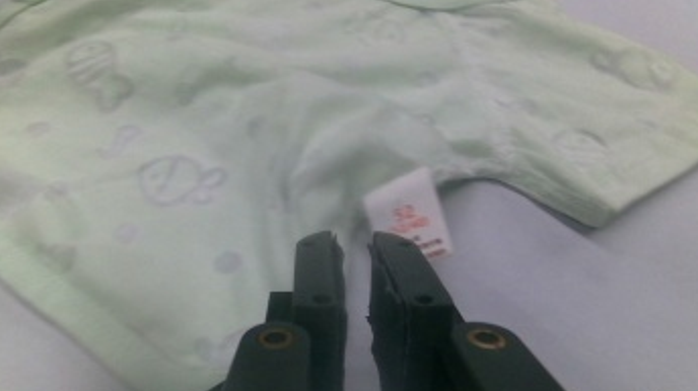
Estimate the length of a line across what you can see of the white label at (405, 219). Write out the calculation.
Physical span ~ 2.0 cm
Opposite edges: (371, 230), (441, 208)
Span in the image = sqrt((441 - 371)**2 + (230 - 208)**2) = 73 px
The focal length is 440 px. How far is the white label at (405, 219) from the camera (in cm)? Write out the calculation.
Distance = focal length * physical span / span in the image = 440 * 2.0 / 73 = 12.1 cm
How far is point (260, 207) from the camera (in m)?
0.134
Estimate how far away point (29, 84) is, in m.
0.175
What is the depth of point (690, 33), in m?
0.192
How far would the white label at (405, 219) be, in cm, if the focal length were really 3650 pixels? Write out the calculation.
Distance = focal length * physical span / span in the image = 3650 * 2.0 / 73 = 100.0 cm
